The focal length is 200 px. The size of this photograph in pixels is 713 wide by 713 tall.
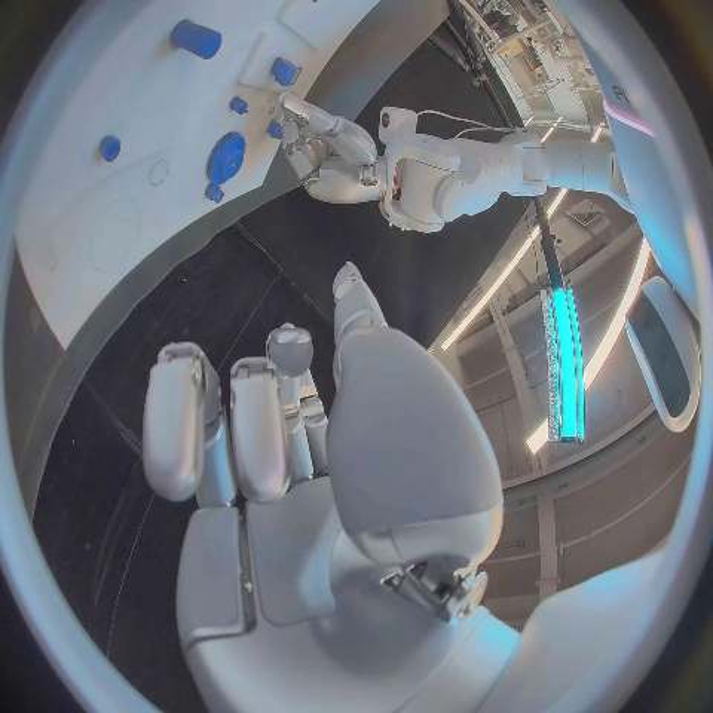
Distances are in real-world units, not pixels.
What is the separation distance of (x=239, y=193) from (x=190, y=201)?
131mm

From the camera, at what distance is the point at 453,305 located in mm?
1261

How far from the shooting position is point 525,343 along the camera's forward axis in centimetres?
214.7

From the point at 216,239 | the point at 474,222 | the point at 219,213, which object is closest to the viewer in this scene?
the point at 219,213

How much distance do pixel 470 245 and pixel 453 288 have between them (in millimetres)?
255

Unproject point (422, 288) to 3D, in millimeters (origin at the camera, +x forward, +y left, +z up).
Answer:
(1177, -453, 334)

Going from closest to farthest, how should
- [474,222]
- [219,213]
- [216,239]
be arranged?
[219,213], [216,239], [474,222]

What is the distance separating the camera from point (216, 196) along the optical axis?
20.6 centimetres

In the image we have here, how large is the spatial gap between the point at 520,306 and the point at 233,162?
3.53 m

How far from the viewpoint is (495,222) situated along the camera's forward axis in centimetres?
100.7

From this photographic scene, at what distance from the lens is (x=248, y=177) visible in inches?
10.99

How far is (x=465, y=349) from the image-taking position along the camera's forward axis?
9.491 feet

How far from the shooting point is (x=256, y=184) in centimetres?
32.1

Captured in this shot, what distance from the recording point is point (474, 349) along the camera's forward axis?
277.9 centimetres

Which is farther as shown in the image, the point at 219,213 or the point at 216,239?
the point at 216,239

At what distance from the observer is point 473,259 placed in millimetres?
1118

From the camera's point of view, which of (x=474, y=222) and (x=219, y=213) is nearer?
(x=219, y=213)

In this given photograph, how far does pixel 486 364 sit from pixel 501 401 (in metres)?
0.49

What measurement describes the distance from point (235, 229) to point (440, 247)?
1077 mm

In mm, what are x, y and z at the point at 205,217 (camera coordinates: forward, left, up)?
(242, 230, 176)

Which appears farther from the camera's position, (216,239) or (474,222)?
(474,222)

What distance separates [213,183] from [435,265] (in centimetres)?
118.6

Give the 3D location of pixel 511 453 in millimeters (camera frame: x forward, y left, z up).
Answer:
(1954, -2067, -1005)
